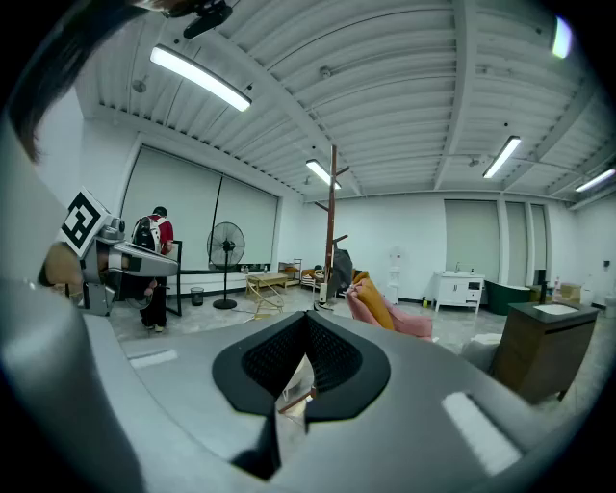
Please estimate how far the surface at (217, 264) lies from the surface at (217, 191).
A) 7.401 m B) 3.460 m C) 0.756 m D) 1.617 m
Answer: D
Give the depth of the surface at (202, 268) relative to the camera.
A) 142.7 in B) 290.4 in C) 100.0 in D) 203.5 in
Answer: C
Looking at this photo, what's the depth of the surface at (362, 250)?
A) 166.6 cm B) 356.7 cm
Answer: B
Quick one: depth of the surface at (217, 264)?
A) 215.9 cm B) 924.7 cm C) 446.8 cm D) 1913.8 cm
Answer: A
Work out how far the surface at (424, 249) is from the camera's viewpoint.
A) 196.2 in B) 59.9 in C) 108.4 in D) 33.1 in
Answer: C
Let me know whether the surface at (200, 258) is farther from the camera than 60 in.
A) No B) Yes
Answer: B
